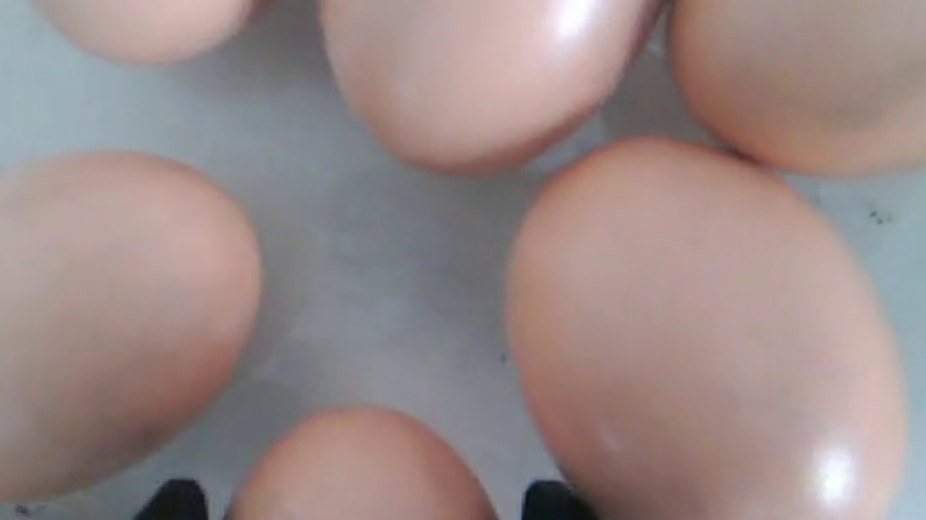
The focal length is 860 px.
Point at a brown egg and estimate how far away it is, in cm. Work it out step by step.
Pixel: (702, 345)
Edge pixels: (562, 464), (855, 260)
Size in pixels = sqrt((855 - 562)**2 + (464 - 260)**2) = 357 px
Real size ~ 4.0 cm
Distance from the camera = focal length * real size / size in pixels = 860 * 4.0 / 357 = 9.6 cm
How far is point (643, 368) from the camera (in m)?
0.094
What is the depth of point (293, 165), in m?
0.139
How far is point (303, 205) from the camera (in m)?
0.140
